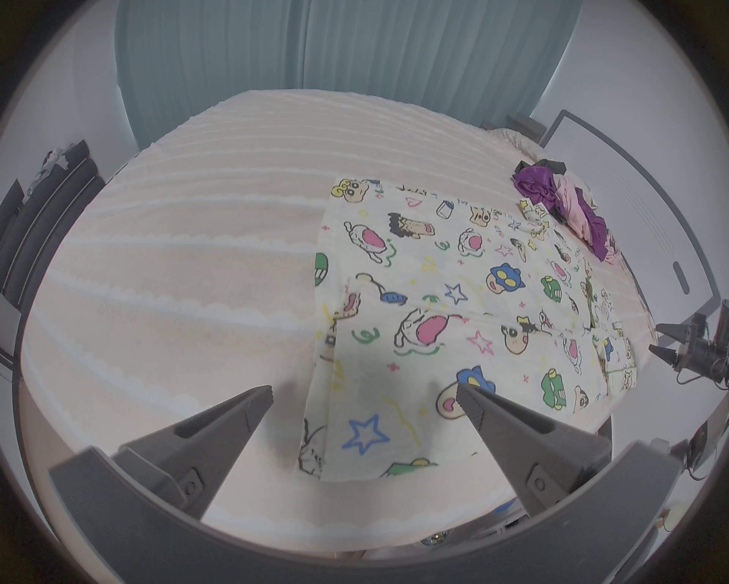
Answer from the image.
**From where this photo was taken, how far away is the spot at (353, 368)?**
The camera is 12.5 centimeters from the spot at (353, 368).

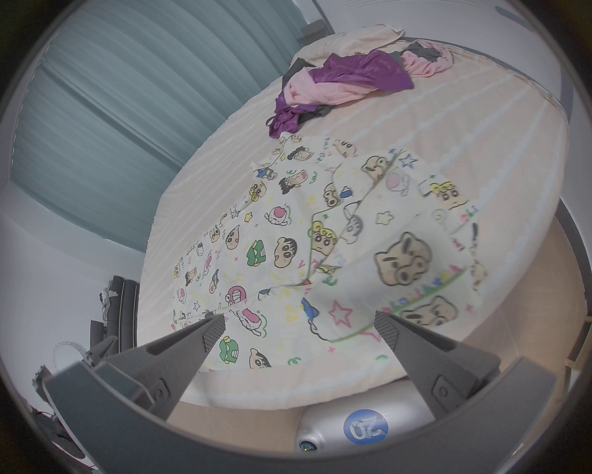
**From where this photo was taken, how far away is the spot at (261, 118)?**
The camera is 54.3 centimeters from the spot at (261, 118).

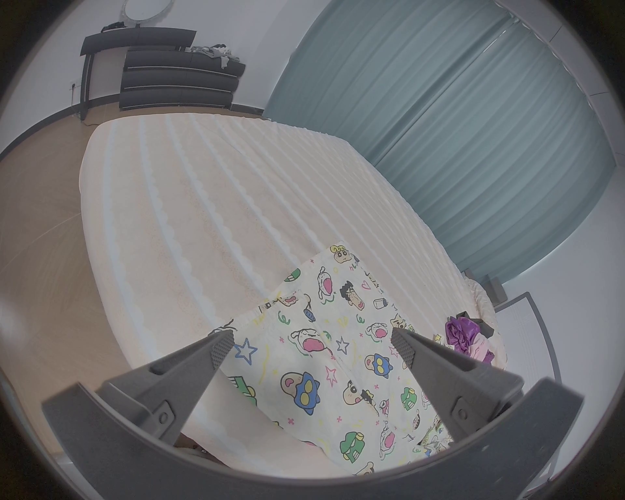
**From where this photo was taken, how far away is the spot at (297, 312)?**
The camera is 22.5 centimeters from the spot at (297, 312).

